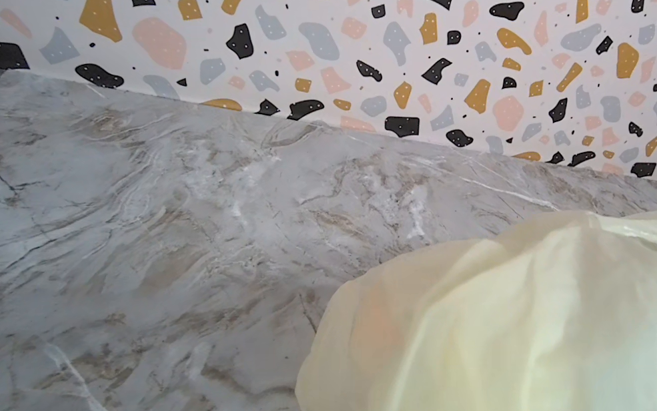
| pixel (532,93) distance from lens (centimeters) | 65.8 |
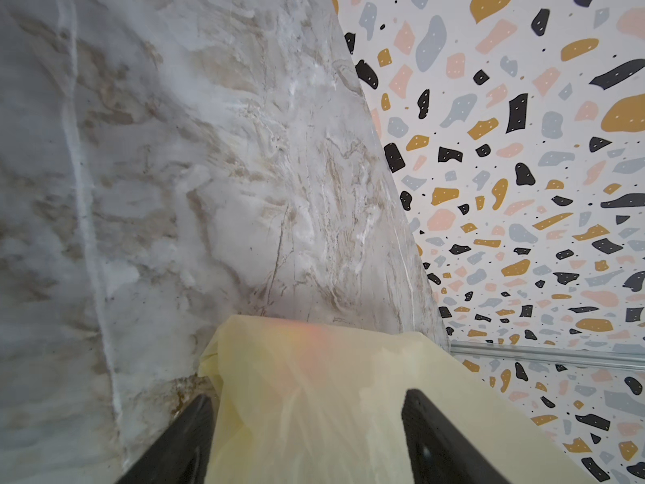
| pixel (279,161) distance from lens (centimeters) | 25.1 |
